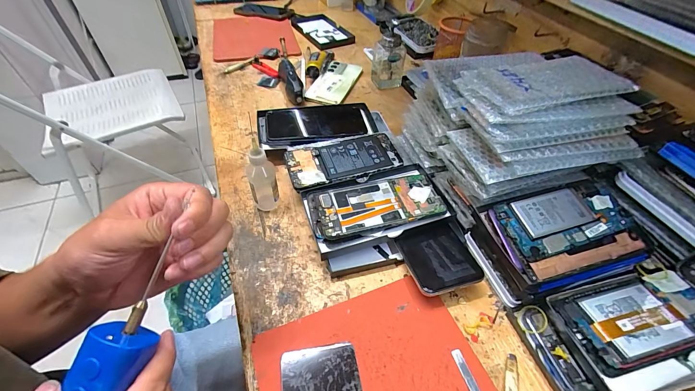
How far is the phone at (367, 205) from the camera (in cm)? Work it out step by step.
Edge pixels: (309, 219), (436, 192)
Real size parallel to the image plane: about 16.5 cm
Size in the image = sqrt((436 - 309)^2 + (219 - 192)^2) = 130 px
Focal length: about 300 px
Depth = focal length * real size / size in the image = 300 * 16.5 / 130 = 38.1 cm
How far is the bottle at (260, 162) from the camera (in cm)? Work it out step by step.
Edge pixels: (249, 120), (275, 208)
Real size parallel to the image plane: about 11.3 cm
Size in the image = sqrt((275 - 249)^2 + (208 - 120)^2) = 92 px
Depth = focal length * real size / size in the image = 300 * 11.3 / 92 = 36.8 cm
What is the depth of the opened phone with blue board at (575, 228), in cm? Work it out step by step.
Edge pixels: (504, 251), (631, 219)
Real size parallel to the image plane: about 14.7 cm
Size in the image = sqrt((631 - 504)^2 + (251 - 219)^2) = 131 px
Depth = focal length * real size / size in the image = 300 * 14.7 / 131 = 33.7 cm
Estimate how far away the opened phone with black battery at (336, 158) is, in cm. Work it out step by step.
Edge pixels: (288, 172), (395, 148)
Real size parallel to the image plane: about 16.2 cm
Size in the image = sqrt((395 - 288)^2 + (172 - 148)^2) = 110 px
Depth = focal length * real size / size in the image = 300 * 16.2 / 110 = 44.2 cm
